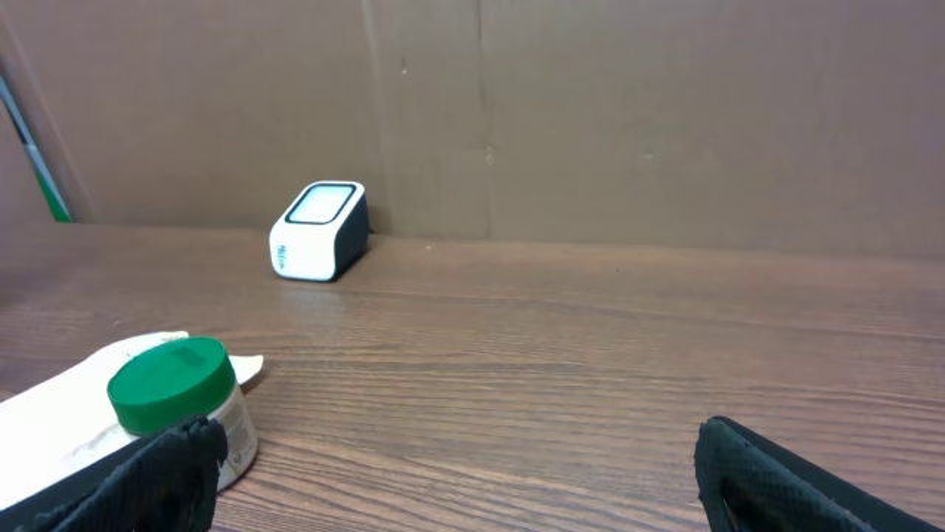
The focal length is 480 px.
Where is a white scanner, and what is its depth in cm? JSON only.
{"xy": [319, 231], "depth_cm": 55.6}
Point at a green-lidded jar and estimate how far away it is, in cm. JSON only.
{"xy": [174, 392], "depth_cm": 27.2}
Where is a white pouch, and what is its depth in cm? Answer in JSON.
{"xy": [58, 421], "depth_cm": 33.0}
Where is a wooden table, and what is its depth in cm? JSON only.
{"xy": [592, 355], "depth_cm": 41.2}
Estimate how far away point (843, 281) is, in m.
0.493
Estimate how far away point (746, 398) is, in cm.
35.4
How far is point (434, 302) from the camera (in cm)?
51.2
